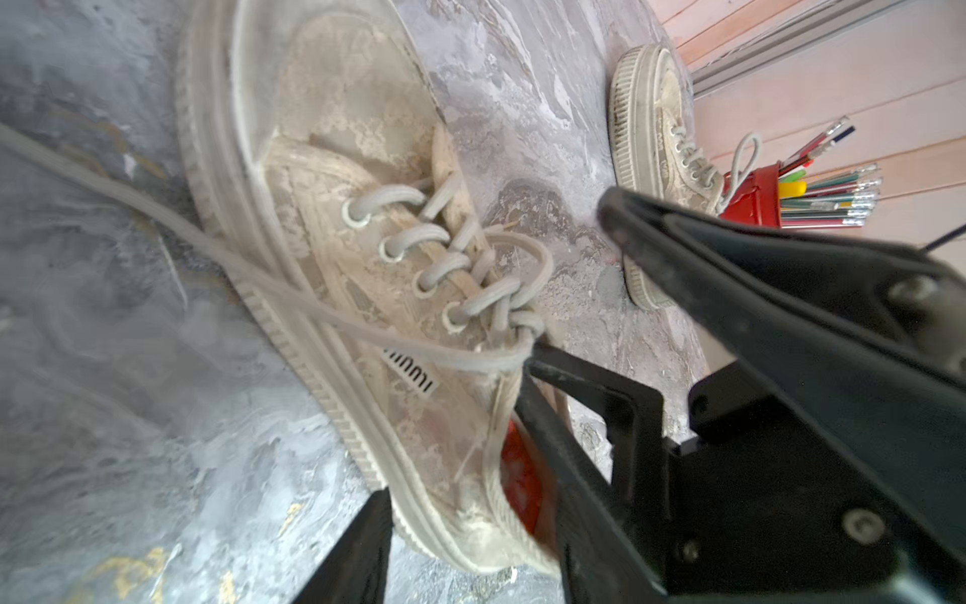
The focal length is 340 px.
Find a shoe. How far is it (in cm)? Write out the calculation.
Pixel: (662, 166)
Edges: (611, 86), (730, 201)
Span in pixels = sqrt((730 - 611)^2 + (201 - 86)^2) = 165 px
Physical span ≈ 15.4 cm
Distance from the camera = focal length * physical span / span in pixels = 340 * 15.4 / 165 = 31.7 cm
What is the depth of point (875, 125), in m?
0.48
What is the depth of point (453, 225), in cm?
12.6
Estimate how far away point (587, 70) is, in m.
0.32
